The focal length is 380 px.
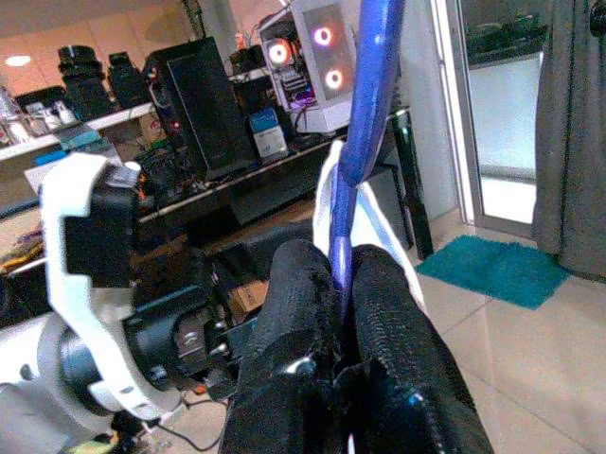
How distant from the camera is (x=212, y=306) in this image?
0.595ft

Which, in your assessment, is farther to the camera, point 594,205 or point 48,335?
point 594,205

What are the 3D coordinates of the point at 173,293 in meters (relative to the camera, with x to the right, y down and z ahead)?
(-0.061, 0.034, 0.177)

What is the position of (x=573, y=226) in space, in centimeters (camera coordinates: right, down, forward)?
(87.7, 1.8, 122.6)

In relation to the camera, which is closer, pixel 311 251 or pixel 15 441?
pixel 311 251

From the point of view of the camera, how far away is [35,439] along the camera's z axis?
0.171m

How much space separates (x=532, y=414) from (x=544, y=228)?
61.7 cm

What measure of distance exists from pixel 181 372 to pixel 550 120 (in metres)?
1.318

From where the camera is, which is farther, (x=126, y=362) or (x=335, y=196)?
(x=126, y=362)

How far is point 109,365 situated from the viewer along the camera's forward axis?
166 millimetres

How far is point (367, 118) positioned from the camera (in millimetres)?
69

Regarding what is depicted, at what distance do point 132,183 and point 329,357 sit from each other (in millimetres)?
133

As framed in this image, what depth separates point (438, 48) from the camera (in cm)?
158.4

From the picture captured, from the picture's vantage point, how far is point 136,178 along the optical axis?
0.171m

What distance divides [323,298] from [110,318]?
5.25 inches

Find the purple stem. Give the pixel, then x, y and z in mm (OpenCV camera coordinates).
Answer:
[369, 85], at (12, -24, 67)

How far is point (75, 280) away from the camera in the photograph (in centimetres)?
14.9

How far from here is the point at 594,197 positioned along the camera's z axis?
1.136 meters
